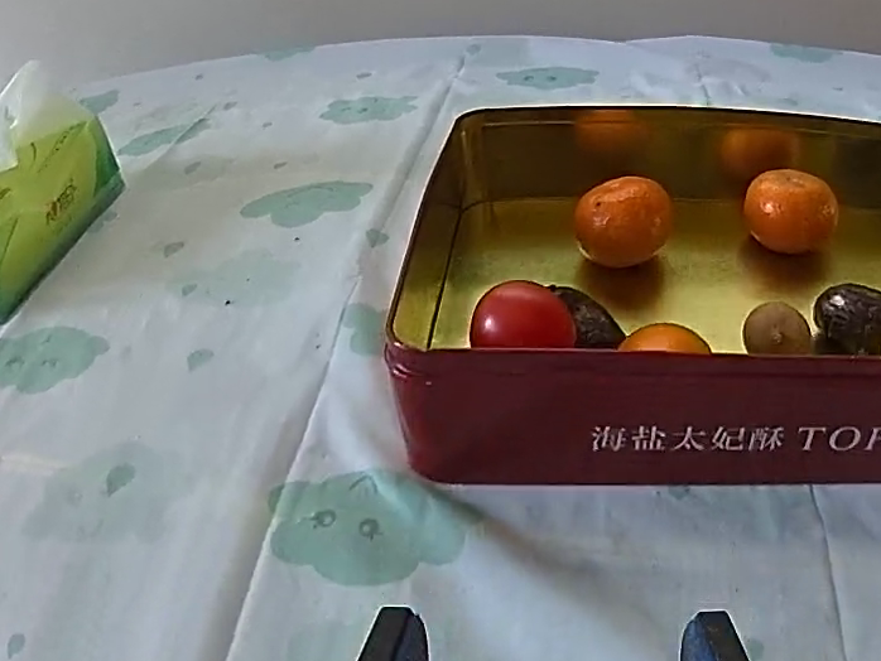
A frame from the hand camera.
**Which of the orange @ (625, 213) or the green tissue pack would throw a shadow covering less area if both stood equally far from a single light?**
the orange

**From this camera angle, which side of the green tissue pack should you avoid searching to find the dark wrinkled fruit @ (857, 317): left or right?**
left

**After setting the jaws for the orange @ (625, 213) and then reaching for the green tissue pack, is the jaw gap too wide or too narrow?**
too narrow

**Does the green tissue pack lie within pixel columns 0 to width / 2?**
yes

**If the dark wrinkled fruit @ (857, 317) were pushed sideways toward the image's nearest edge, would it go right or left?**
right

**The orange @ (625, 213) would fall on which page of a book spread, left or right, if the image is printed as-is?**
right

